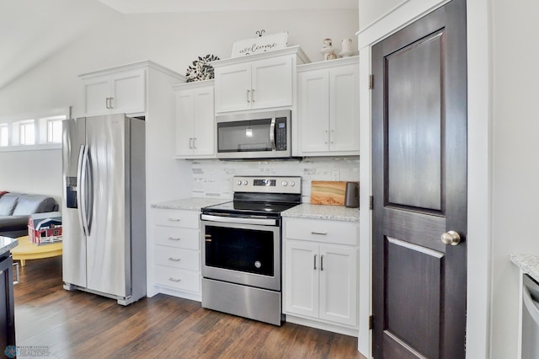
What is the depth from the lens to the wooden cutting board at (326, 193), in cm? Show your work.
Opposite edges: (310, 192), (345, 192)
Real size across the line of sight ≈ 33.9 cm
Apparent size = 345 − 310 = 35 px
Focal length ≈ 270 px
Distance = focal length × real size ÷ apparent size = 270 × 33.9 ÷ 35 = 261.5 cm
